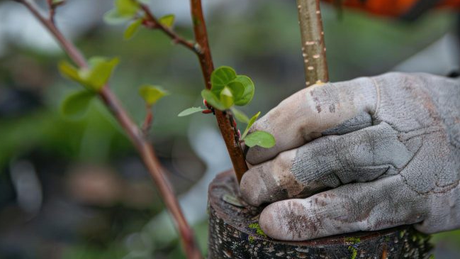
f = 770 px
1. From the camera's point of view, is the leaf cluster at (x=230, y=100) or the gray work glove at (x=396, y=157) farther away?
gray work glove
